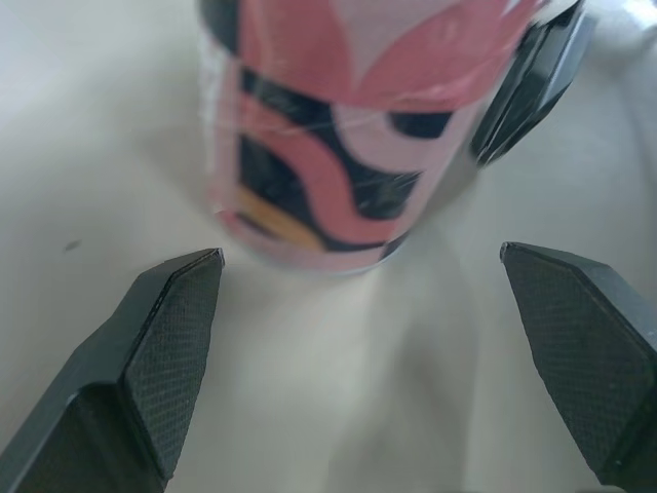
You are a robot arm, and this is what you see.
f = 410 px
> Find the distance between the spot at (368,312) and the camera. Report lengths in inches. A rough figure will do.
4
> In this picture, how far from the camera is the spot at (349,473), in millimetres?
85
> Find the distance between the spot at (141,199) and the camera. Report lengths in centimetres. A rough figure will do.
11
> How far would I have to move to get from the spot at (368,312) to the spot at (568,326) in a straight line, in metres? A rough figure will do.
0.05
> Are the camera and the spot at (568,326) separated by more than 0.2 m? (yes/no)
no
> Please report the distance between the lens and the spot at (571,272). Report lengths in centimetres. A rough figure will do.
7
